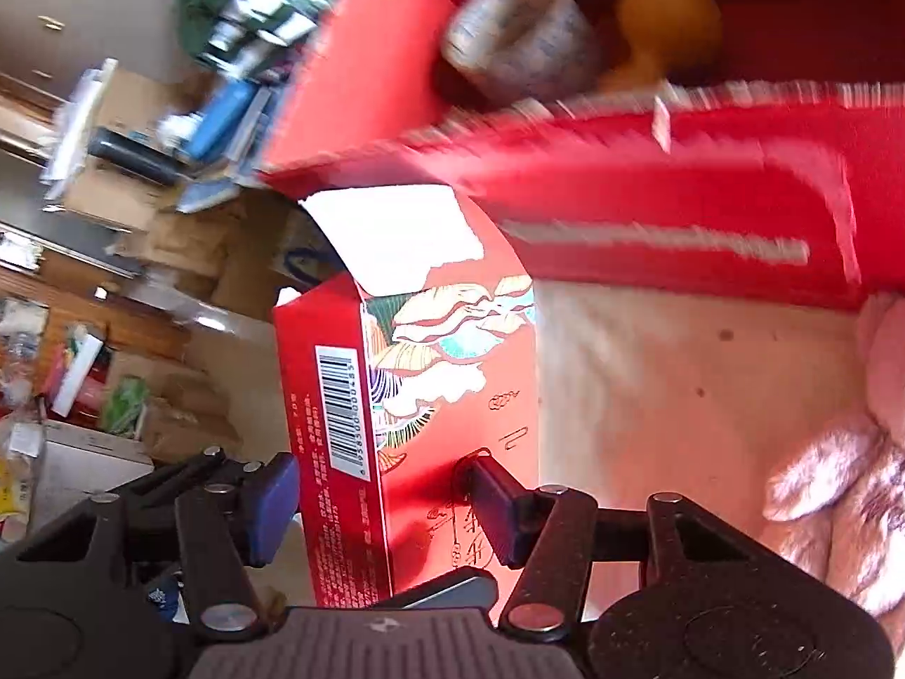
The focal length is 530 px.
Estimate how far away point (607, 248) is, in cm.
19.8
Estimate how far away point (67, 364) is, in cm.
193.5
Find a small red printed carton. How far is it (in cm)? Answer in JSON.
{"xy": [406, 360], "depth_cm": 12.5}
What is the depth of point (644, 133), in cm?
11.7
